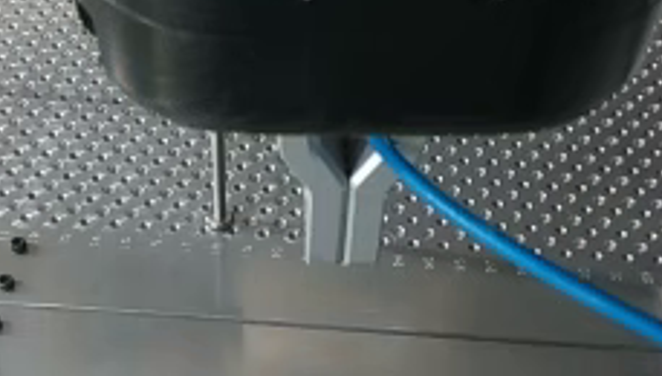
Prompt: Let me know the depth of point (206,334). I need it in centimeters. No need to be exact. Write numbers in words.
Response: fifty-three centimetres

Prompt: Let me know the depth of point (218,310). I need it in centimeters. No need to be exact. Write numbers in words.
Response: fifty-four centimetres

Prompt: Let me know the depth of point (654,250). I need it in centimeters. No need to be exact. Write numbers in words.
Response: sixty centimetres

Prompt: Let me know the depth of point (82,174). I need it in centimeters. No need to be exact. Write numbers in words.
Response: sixty-one centimetres

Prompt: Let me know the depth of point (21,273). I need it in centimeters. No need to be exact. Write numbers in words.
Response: fifty-five centimetres

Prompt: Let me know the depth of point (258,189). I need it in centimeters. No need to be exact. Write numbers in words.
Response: sixty-one centimetres

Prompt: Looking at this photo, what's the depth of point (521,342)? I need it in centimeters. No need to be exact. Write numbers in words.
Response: fifty-five centimetres

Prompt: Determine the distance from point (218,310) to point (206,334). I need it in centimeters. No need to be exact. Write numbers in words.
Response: two centimetres

